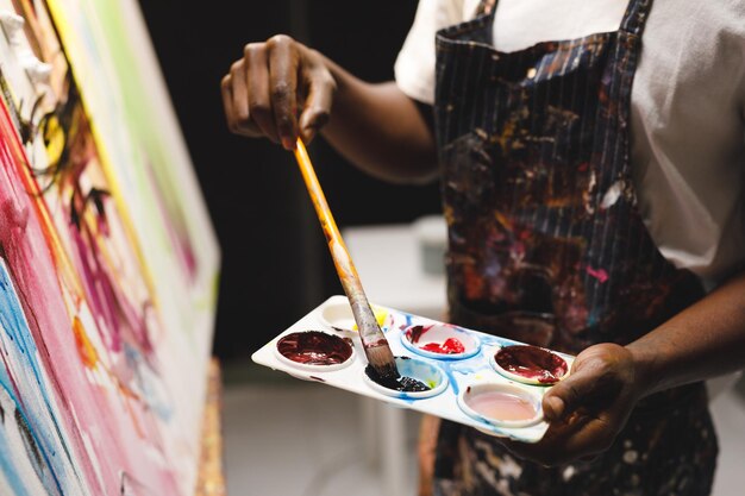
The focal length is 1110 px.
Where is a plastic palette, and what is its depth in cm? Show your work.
Position in the image: (420, 365)
Endpoints: (282, 332), (539, 399)
Size in pixels = √((539 - 282)² + (399 - 332)²) = 266 px
Physical size ≈ 18.8 cm
Depth = focal length · physical size / size in pixels = 1110 · 18.8 / 266 = 78.5 cm
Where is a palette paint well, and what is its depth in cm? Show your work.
Position in the image: (500, 405)
Endpoints: (458, 397), (540, 412)
Size in pixels = √((540 - 458)² + (412 - 397)²) = 83 px
Physical size ≈ 5.8 cm
Depth = focal length · physical size / size in pixels = 1110 · 5.8 / 83 = 77.6 cm
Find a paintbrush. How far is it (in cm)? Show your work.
Position in the image: (348, 274)
Endpoints: (298, 138), (388, 378)
Size in pixels = √((388 - 298)² + (378 - 138)²) = 256 px
Physical size ≈ 18.3 cm
Depth = focal length · physical size / size in pixels = 1110 · 18.3 / 256 = 79.3 cm
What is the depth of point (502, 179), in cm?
96.4
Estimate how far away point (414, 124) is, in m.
1.082
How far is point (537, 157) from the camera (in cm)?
94.0
